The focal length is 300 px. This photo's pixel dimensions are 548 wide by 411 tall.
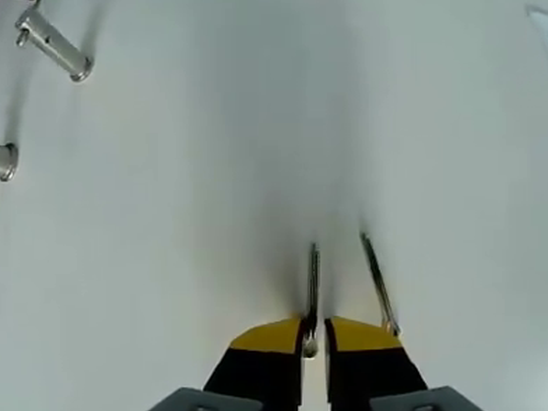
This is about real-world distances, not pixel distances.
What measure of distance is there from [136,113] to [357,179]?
0.376 feet

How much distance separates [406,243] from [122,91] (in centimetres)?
16.4

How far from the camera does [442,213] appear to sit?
0.123 m

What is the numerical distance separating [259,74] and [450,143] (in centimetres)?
10.1

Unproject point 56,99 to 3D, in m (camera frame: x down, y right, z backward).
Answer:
(-0.063, -0.140, -0.142)

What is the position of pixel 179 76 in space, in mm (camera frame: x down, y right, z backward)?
(-65, -50, -137)

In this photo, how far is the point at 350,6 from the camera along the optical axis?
0.135m

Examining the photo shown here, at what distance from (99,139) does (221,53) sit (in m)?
0.079

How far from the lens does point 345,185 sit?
127 millimetres

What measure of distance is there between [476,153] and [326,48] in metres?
0.095

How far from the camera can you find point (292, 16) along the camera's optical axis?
13.7cm

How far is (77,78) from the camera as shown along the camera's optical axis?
0.142 metres

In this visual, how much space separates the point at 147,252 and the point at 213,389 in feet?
0.259

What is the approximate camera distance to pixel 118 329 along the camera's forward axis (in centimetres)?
12.8

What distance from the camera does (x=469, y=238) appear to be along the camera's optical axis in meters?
0.121

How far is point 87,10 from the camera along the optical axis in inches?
5.85

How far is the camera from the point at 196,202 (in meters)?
0.131

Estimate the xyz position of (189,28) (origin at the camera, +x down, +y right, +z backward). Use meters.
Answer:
(-0.097, -0.049, -0.140)
